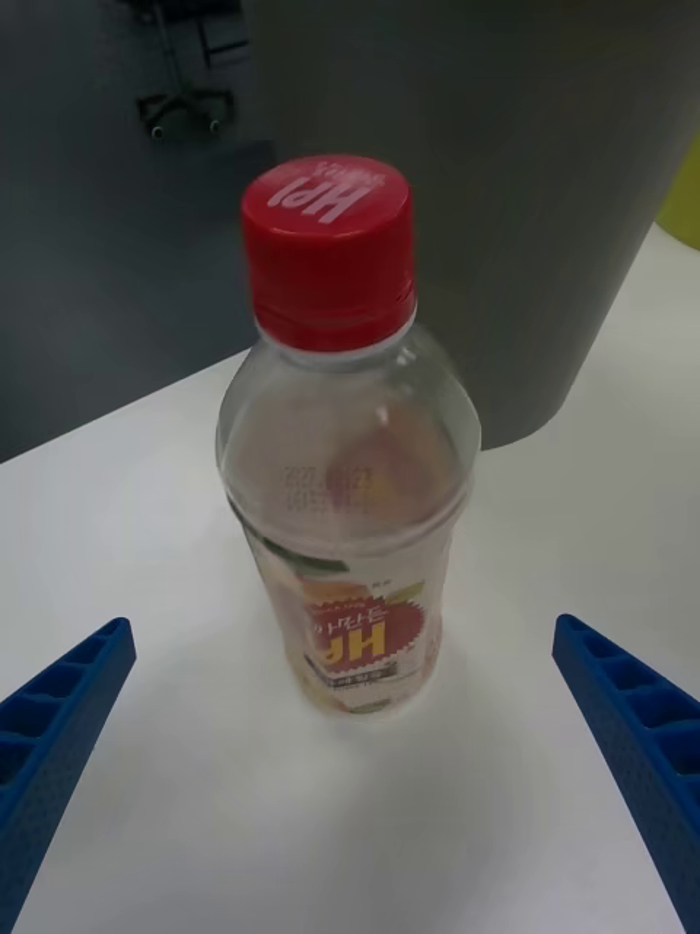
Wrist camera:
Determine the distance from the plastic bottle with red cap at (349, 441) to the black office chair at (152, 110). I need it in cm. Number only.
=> 300.4
